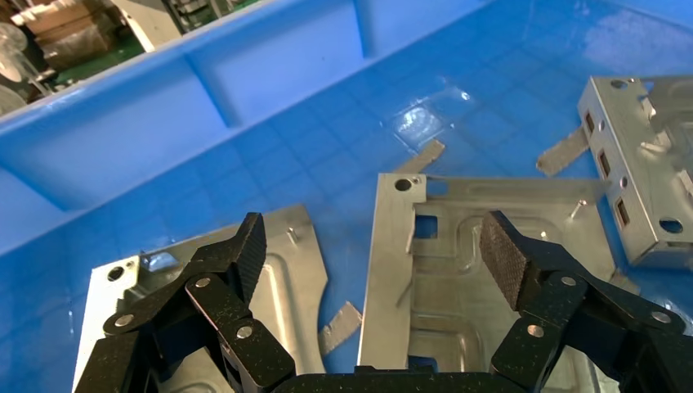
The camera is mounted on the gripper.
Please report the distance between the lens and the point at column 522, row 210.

Around 21.7 centimetres.

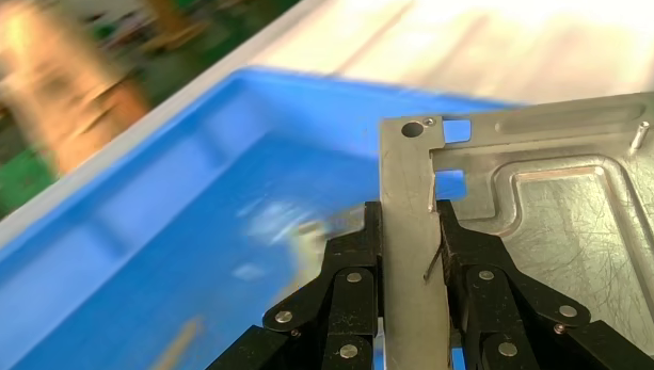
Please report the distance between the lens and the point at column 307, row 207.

Around 38.3 centimetres.

